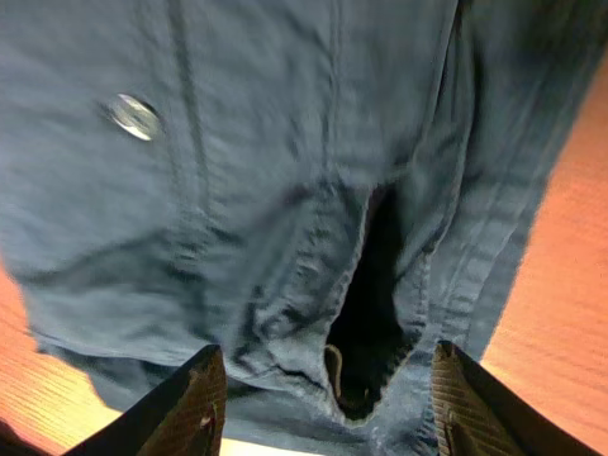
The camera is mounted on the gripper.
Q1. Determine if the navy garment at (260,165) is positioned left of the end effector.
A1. yep

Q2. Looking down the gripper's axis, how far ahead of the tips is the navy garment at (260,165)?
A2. about 12.0 cm

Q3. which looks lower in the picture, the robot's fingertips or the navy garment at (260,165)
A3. the robot's fingertips

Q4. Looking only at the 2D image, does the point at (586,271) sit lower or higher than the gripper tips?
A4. higher

